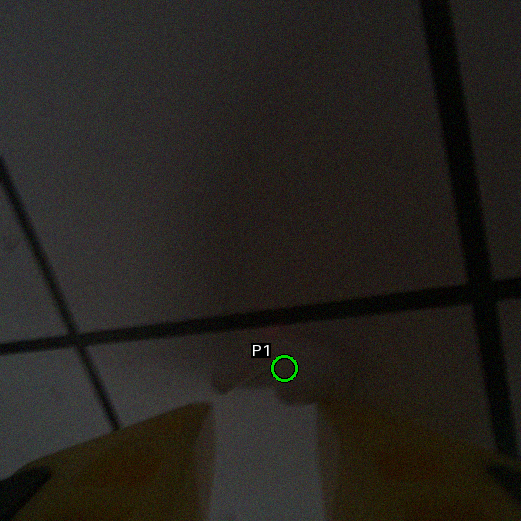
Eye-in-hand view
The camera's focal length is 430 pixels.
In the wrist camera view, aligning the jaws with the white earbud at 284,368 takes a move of 0.004 m to the right and 0.009 m up.
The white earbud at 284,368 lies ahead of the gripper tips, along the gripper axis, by 0.007 m.
